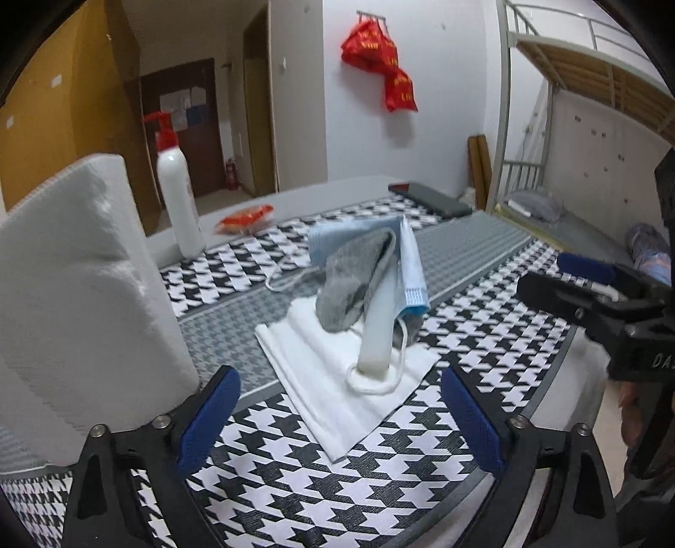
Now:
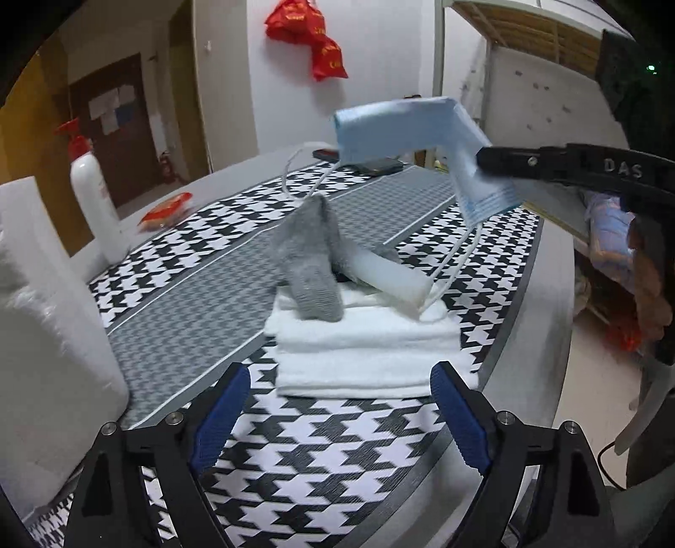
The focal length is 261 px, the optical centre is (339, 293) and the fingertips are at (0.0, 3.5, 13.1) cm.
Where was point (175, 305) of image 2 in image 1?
[255, 310]
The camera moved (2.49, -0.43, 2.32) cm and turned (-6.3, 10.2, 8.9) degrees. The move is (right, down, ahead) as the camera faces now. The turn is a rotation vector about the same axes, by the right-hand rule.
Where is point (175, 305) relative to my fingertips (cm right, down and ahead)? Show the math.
Match in image 1: (255, 310)
Lens distortion: too large to triangulate
Depth by eye ≈ 18.8 cm
Right of the camera ≈ -13.8 cm
Down from the camera ≈ 1.0 cm
From the fingertips = (right, down, depth) - fingertips = (-13.8, 1.0, 18.8) - (0.0, 3.5, 13.1) = (-13.8, -2.5, 5.7) cm
Between the fingers? no
